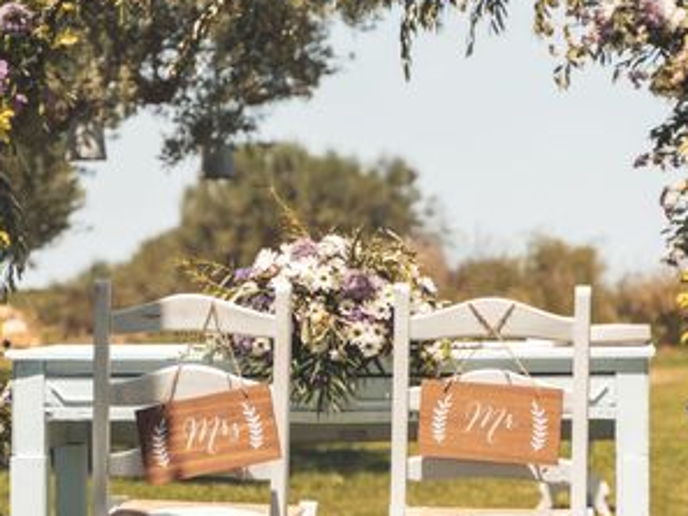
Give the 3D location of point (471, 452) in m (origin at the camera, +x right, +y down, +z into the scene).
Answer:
(0.38, 0.59, 5.70)

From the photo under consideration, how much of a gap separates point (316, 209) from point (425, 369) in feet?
111

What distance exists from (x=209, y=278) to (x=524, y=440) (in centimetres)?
172

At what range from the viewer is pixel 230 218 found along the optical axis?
3992 centimetres

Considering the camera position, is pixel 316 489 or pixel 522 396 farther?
pixel 316 489

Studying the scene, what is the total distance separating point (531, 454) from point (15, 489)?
236 cm

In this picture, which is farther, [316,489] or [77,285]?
[77,285]

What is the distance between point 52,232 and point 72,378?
673 inches

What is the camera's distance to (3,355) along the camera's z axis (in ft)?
25.6

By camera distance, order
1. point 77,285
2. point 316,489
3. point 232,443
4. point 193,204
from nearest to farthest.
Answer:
point 232,443 < point 316,489 < point 77,285 < point 193,204

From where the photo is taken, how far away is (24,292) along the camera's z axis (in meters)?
29.9

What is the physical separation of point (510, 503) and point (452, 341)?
6.78 m

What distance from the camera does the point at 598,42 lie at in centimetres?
736

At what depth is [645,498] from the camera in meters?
6.89

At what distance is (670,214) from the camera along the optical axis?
289 inches

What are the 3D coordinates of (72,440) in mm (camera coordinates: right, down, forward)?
(-1066, 721, 7566)

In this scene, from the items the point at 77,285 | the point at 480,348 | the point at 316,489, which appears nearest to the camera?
the point at 480,348

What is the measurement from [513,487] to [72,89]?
181 inches

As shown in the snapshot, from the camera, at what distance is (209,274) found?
22.9 ft

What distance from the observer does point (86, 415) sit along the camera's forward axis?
714cm

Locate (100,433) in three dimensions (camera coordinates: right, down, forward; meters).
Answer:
(-0.74, 0.53, 5.83)

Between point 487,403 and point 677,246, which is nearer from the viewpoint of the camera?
point 487,403

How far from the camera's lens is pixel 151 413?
5.67 metres
